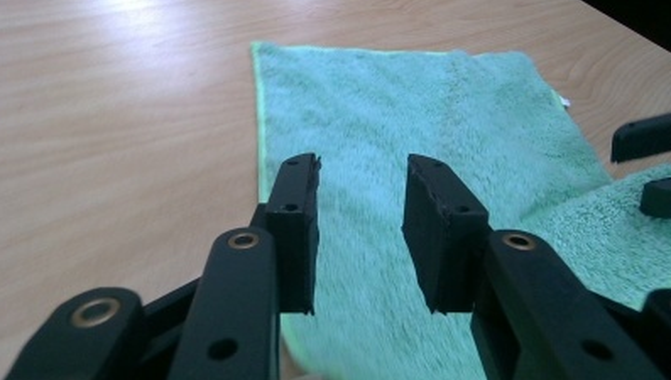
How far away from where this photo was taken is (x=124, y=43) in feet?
0.784

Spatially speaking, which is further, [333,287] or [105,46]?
[105,46]

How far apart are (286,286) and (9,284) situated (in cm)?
13.0

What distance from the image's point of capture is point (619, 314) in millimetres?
63

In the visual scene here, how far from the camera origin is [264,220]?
0.086 meters

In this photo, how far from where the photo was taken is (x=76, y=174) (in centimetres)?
17.5

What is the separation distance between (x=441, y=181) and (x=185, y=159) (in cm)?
14.8

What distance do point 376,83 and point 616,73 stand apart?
0.829 feet

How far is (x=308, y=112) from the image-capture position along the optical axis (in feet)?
0.759

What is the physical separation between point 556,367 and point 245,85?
0.742 feet

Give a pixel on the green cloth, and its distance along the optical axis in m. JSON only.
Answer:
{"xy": [420, 130], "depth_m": 0.240}

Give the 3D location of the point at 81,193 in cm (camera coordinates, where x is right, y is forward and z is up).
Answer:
(-11.9, 17.0, -0.2)

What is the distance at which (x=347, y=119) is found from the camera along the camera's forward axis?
23.4 cm

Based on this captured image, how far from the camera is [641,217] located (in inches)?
8.07

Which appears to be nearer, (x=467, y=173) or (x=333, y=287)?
(x=333, y=287)

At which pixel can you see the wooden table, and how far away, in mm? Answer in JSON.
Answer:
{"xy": [107, 98], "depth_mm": 207}

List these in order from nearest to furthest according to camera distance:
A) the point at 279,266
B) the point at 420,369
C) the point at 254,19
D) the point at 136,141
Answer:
1. the point at 279,266
2. the point at 420,369
3. the point at 136,141
4. the point at 254,19

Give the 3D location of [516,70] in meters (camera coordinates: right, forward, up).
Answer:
(0.155, 0.311, 0.103)

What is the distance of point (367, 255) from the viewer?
0.179 m
